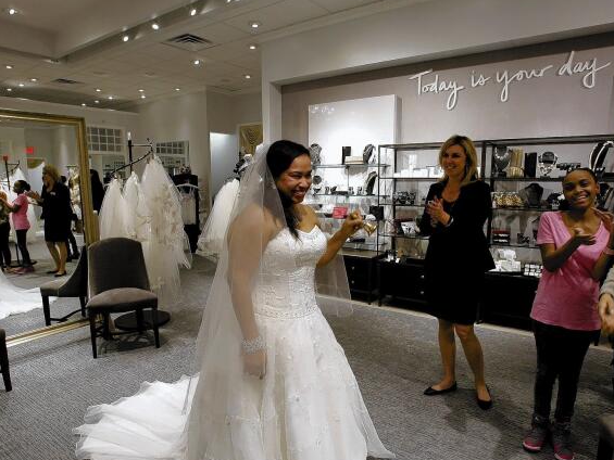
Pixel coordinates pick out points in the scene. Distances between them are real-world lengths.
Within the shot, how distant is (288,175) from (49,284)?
10.9 ft

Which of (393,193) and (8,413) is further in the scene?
(393,193)

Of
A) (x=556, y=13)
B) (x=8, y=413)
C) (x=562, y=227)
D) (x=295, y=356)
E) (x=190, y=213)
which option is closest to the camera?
(x=295, y=356)

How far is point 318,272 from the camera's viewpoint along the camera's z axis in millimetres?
2468

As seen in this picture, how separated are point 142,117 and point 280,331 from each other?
33.9 ft

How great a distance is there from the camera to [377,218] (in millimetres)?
5433

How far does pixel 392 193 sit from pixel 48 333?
4048 mm

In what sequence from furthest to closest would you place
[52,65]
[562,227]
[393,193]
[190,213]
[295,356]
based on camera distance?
[190,213]
[52,65]
[393,193]
[562,227]
[295,356]

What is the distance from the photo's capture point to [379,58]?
5.08m

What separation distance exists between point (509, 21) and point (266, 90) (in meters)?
3.13

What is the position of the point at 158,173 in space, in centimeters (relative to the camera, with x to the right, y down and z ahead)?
(-177, -67, 499)

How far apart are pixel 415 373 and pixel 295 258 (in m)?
2.01

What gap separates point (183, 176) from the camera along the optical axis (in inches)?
331

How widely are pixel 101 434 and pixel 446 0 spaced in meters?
5.01

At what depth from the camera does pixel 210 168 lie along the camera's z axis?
9.36m

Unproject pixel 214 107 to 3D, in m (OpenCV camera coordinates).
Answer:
(-2.06, -2.69, 9.46)

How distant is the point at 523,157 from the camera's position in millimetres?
4377

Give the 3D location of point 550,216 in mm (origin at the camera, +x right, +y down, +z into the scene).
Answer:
(1297, -66, 2272)

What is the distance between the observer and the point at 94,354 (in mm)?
3512

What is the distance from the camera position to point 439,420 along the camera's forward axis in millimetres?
2599

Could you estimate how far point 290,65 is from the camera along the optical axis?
579cm

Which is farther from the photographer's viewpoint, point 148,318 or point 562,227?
point 148,318

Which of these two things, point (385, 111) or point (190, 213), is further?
point (190, 213)
